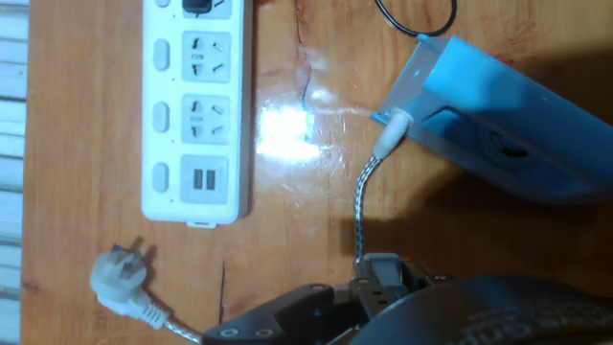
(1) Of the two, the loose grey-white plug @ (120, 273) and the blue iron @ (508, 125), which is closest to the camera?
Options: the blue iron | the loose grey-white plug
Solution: the blue iron
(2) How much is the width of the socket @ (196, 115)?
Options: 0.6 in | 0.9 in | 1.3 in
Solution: 1.3 in
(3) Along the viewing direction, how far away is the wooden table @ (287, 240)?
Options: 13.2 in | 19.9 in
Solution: 13.2 in
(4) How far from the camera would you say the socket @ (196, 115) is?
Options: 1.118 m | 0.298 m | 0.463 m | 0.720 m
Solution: 0.298 m
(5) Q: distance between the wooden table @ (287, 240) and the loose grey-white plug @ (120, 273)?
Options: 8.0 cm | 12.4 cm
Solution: 12.4 cm
